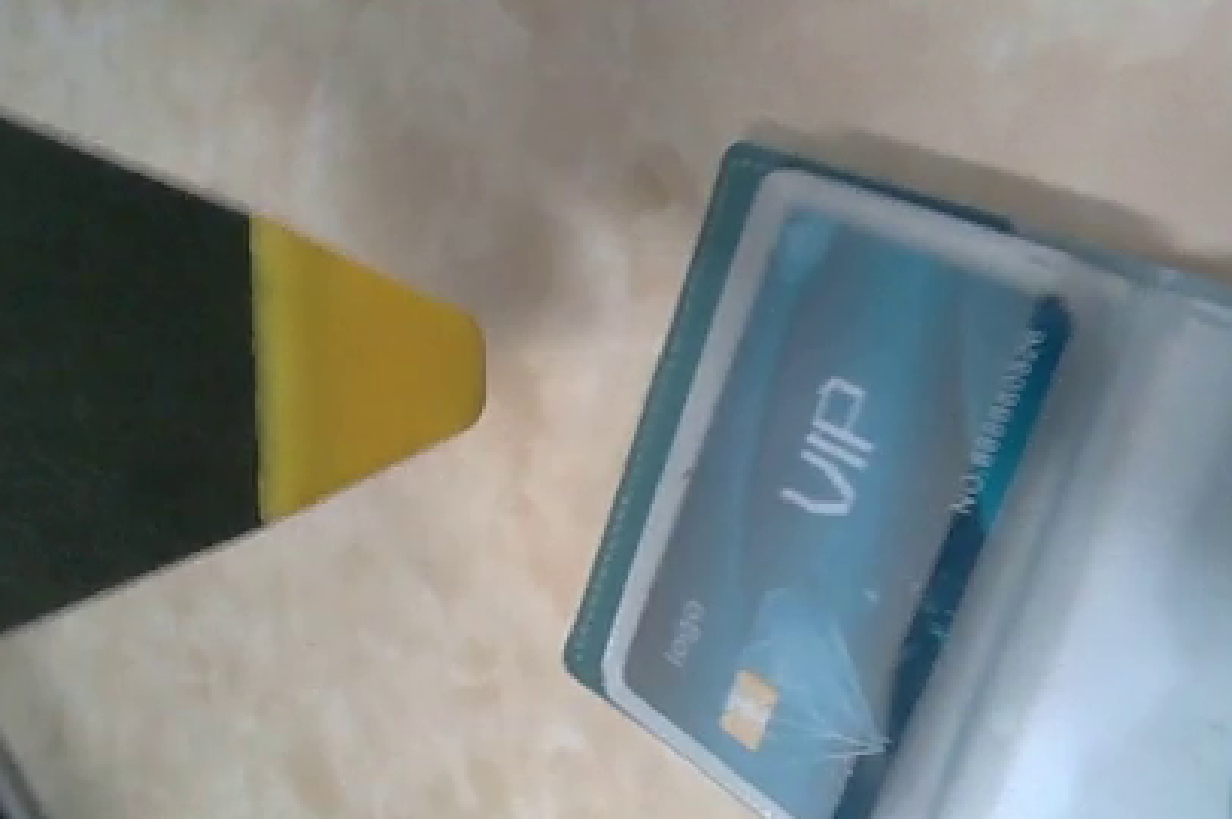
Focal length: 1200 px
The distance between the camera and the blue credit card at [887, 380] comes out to 176 mm.
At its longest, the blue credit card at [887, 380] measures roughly 85 mm.
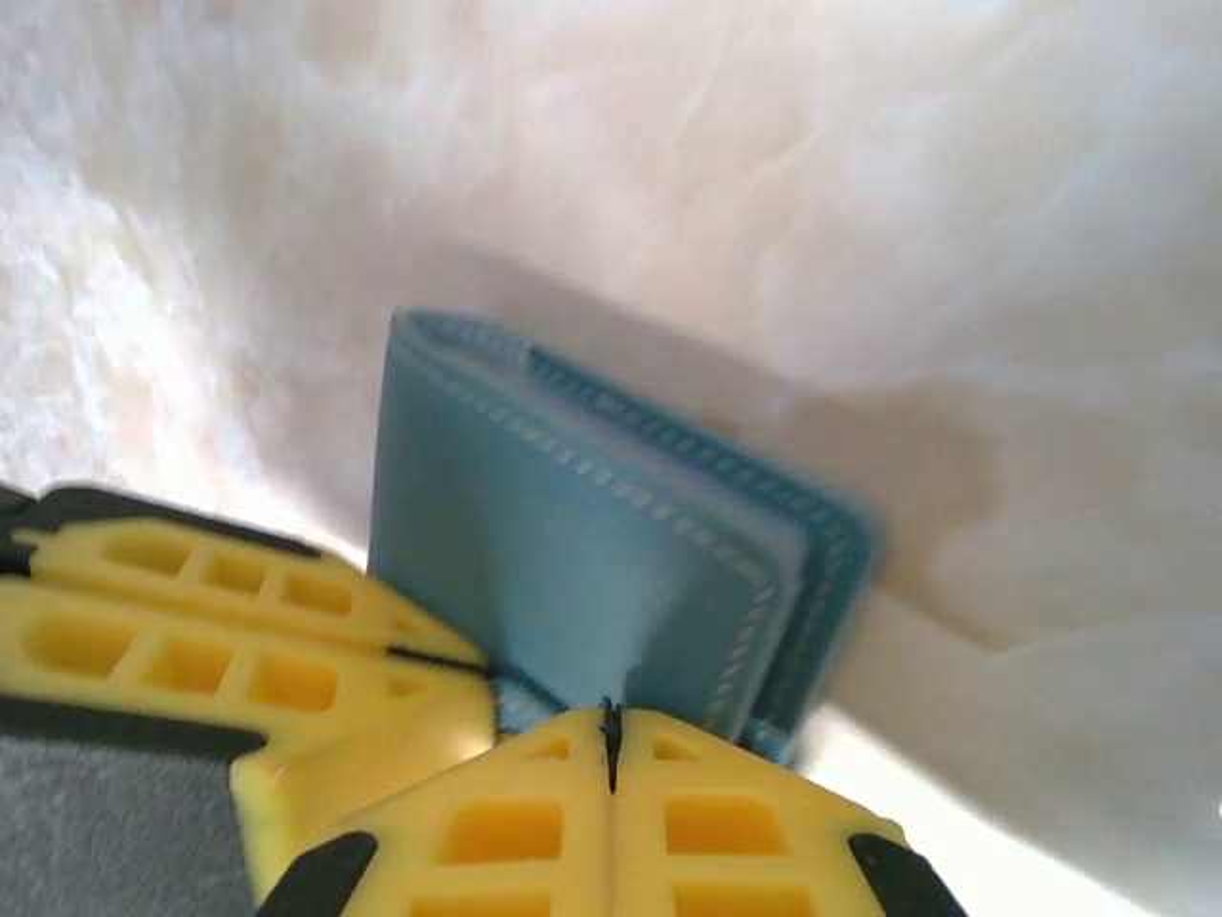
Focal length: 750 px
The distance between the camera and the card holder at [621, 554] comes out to 93 mm.
